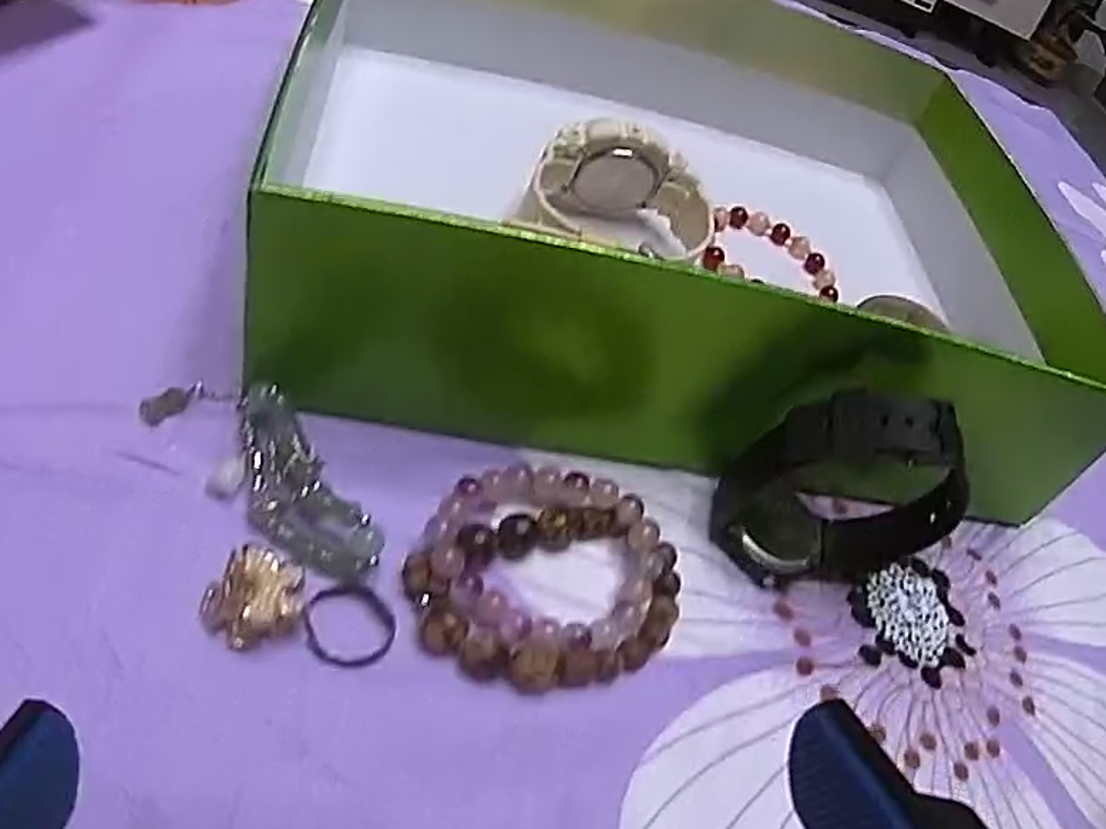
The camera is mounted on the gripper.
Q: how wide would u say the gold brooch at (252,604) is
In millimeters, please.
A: About 21 mm across.
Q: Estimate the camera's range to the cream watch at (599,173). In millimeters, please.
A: 290 mm.
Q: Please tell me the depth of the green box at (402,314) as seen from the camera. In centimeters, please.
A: Maybe 20.4 cm.
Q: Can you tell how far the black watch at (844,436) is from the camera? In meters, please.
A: Approximately 0.200 m.
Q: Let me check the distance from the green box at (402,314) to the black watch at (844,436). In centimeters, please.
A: Best guess: 11.3 cm.
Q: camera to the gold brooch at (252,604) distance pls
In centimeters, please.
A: 18.9 cm.
